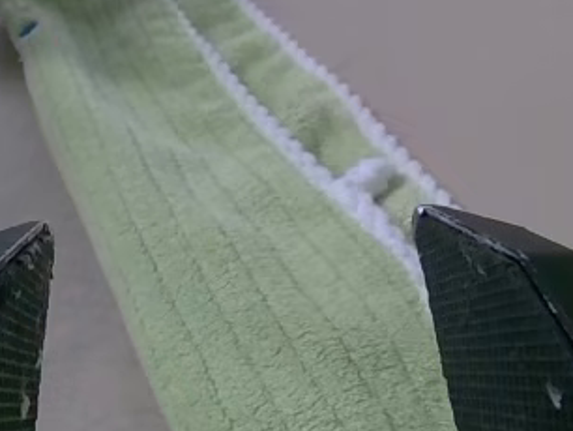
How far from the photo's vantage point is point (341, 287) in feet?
0.708

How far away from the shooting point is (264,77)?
295 millimetres

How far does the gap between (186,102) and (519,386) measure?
0.746ft

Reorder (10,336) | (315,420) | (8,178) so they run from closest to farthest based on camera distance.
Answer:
(10,336)
(315,420)
(8,178)

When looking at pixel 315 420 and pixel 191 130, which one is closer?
pixel 315 420

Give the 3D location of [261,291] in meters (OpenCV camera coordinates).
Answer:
(-0.008, 0.022, 0.217)

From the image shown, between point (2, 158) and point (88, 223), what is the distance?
6.3cm

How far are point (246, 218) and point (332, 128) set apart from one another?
52 millimetres

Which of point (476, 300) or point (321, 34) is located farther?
point (321, 34)

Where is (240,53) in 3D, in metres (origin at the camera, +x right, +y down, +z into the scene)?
(-0.019, -0.068, 0.308)

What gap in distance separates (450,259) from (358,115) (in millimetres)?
180

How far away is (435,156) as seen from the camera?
25.1cm

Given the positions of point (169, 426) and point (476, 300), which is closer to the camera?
point (476, 300)

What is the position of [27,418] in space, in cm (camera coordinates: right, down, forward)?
(-2.8, 2.2, 7.8)

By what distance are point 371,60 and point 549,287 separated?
8.98 inches

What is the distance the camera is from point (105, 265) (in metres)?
0.234

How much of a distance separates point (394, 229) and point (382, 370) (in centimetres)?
4.9

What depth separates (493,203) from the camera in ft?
0.769

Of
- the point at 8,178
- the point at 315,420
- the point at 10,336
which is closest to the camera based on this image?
the point at 10,336

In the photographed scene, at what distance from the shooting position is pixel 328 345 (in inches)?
7.95

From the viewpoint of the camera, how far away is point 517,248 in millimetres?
81

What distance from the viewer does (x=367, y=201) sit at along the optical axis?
0.238 metres

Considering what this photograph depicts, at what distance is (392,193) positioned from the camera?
241 millimetres
